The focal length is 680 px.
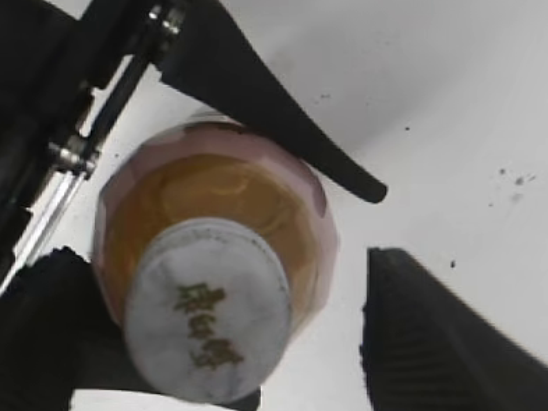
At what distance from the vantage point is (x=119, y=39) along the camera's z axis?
0.153 meters

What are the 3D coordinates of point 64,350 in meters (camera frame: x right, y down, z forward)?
(-0.033, 0.023, 0.110)

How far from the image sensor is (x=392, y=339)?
0.107 meters

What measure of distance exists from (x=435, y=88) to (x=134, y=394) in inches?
8.22

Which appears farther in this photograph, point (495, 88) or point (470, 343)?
point (495, 88)

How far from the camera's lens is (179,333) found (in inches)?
4.22

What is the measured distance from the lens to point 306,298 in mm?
157

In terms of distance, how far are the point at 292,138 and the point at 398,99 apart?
17.4 cm

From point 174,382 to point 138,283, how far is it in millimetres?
16

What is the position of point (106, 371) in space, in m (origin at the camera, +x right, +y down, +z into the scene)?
(-0.040, 0.039, 0.163)

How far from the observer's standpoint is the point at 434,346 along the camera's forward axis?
9.1 cm

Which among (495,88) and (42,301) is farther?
(495,88)

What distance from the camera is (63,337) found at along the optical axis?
10.9cm

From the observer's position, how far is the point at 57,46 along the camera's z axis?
14.2cm

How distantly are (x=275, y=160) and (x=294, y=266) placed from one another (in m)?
0.025

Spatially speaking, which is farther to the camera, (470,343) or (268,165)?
(268,165)

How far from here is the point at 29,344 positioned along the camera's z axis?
0.305ft
